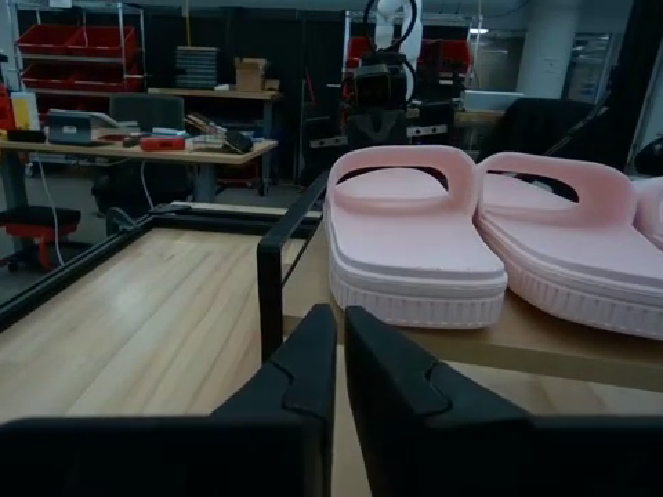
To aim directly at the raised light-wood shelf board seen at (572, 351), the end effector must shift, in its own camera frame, down.
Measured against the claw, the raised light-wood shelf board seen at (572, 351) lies right.
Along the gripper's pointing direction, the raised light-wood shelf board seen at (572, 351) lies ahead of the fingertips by 2.5 in.
